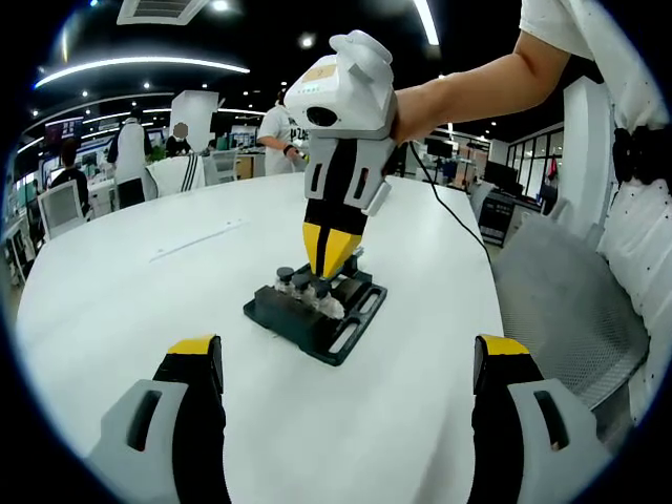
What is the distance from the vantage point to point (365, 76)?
0.121 metres

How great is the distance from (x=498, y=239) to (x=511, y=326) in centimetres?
292.0

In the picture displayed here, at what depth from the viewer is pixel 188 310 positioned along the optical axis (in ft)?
0.745

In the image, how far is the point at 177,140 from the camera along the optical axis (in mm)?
2699

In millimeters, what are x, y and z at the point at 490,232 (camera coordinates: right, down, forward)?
(1991, -157, 2567)

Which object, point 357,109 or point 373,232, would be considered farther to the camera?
point 373,232

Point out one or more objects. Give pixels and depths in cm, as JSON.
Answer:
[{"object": "vials", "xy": [301, 285], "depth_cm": 21.6}]

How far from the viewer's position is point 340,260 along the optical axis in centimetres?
19.3

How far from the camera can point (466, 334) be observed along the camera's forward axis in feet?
0.795

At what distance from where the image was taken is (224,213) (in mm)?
587

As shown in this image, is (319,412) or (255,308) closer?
(319,412)

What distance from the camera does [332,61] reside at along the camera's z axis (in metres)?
0.117

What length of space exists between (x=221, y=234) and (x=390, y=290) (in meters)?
0.383

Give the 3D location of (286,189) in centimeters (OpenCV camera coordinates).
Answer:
(-26.3, -24.4, 95.2)

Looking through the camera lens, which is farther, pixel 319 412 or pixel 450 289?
pixel 450 289

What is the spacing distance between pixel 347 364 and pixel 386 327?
7.7cm

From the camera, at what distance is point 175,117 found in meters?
3.295

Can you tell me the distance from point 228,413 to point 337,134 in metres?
0.260
